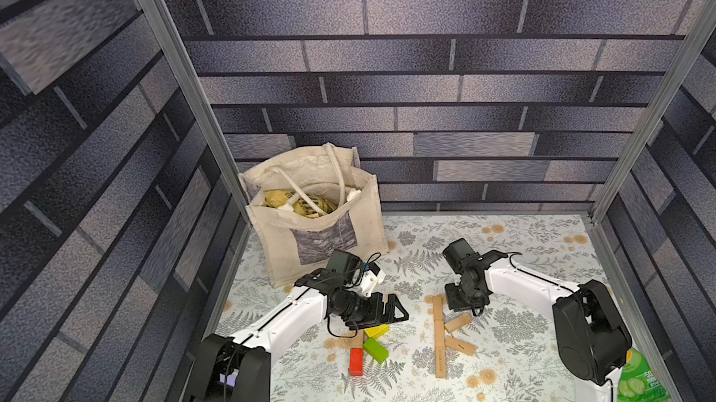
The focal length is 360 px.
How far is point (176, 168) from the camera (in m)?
0.879
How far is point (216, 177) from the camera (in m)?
1.080
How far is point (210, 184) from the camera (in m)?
1.032
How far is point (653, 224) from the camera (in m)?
0.998
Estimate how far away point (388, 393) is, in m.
0.866
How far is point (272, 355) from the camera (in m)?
0.496
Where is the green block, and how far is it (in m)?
(373, 348), 0.920 m
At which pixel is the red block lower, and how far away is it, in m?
(356, 366), 0.885 m
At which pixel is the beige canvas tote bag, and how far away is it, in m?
(308, 206), 0.915 m
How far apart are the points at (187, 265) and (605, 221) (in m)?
1.289
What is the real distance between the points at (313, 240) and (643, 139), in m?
0.953
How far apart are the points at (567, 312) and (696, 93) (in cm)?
71.3
